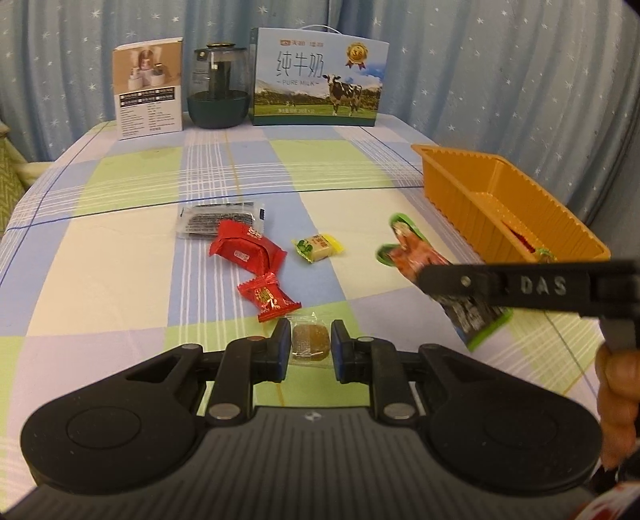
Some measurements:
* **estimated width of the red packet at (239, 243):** 3.3 cm
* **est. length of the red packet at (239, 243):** 6.1 cm
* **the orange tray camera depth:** 27.5 cm
